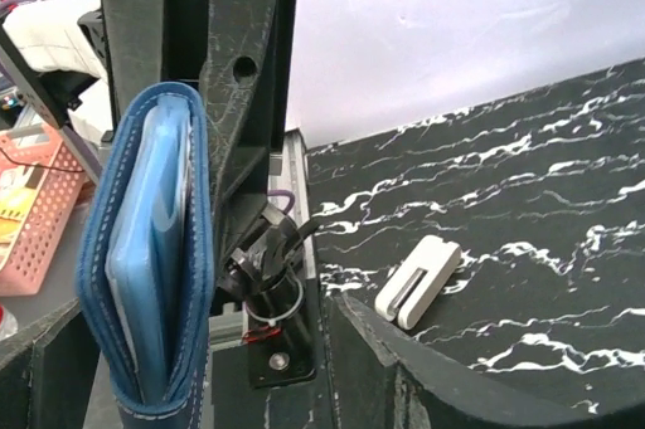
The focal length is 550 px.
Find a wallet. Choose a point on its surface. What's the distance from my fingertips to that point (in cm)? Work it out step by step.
Where the fingertips would meet: pixel (212, 307), depth ≈ 14.9 cm
Wallet: pixel (160, 422), depth ≈ 13.1 cm
Ahead = object depth − fingertip depth = 13.1 − 14.9 = -1.8 cm
Right of the fingertips ≈ -1.2 cm
Down from the fingertips ≈ 2.6 cm
Straight-line distance = √(ahead² + right² + down²) = √((-1.8)² + (-1.2)² + 2.6²) = 3.4 cm
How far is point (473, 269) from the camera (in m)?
0.55
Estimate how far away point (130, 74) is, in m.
0.18
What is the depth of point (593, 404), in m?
0.43
